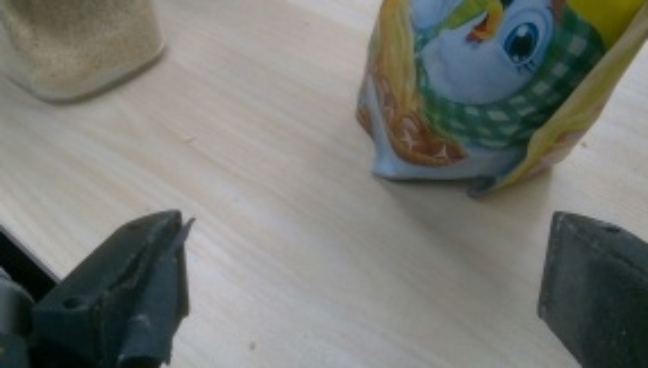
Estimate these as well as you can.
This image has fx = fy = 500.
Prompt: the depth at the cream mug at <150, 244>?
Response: Not visible

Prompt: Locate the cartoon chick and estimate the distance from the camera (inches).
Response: <517, 57>, 5.1 in

